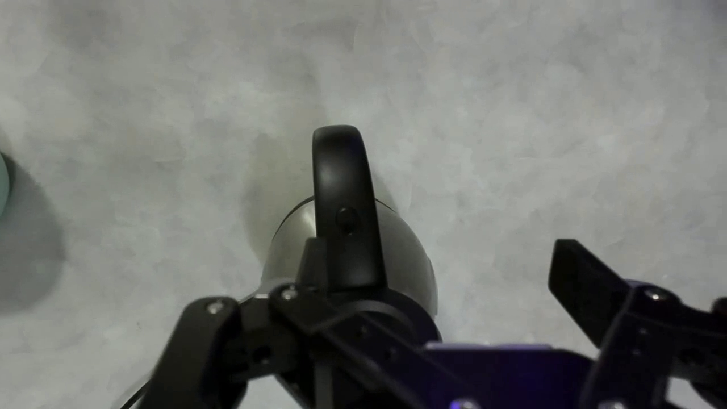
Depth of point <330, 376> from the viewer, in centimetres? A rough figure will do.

10 cm

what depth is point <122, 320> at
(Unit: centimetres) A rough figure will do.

47 cm

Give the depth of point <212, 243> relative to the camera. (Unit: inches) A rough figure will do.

19 in

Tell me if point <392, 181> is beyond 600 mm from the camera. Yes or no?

no

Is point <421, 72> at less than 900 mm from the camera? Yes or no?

yes

